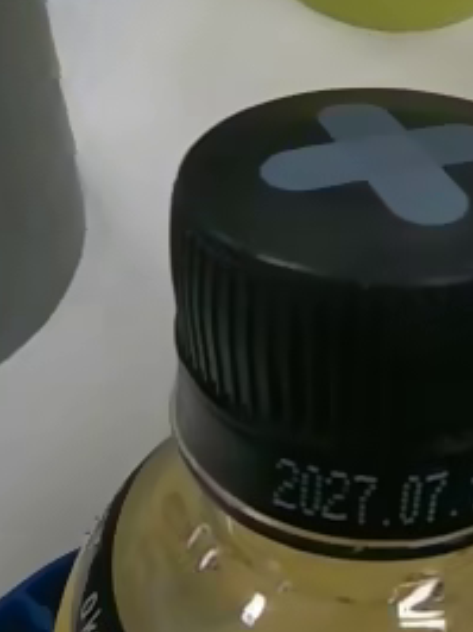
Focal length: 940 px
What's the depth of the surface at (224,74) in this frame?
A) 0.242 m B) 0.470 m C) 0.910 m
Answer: B)
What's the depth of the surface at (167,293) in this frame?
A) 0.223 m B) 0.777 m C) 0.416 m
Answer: C)
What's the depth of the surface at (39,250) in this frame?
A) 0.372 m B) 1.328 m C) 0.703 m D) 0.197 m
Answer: A)
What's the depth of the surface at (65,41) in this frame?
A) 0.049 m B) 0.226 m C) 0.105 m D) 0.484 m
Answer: D)
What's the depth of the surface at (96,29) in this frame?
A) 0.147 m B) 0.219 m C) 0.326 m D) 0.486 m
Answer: D)
